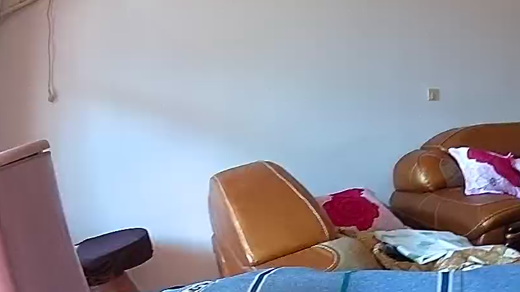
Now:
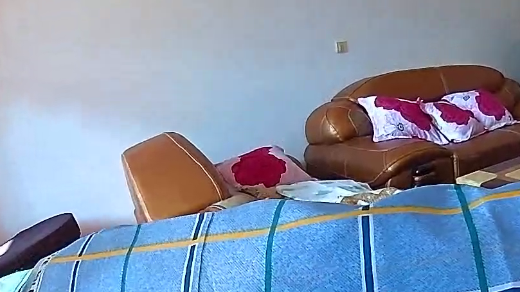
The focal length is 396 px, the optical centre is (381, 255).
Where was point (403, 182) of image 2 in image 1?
[497, 239]
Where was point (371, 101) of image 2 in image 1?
[464, 152]
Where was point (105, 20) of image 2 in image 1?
[197, 37]
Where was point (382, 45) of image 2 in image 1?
[472, 96]
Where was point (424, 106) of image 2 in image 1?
[515, 162]
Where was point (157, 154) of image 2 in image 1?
[257, 183]
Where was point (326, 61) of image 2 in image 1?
[416, 108]
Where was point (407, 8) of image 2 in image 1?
[496, 60]
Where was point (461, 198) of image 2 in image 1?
out of view
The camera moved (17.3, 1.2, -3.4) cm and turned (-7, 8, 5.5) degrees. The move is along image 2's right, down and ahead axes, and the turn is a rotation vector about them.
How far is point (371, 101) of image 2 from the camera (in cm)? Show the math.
Same point in image 1: (464, 152)
Lens distortion: too large to triangulate
Estimated depth ~ 239.1 cm
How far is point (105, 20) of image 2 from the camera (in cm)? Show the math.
Same point in image 1: (197, 37)
Lens distortion: too large to triangulate
Estimated depth ~ 158.7 cm
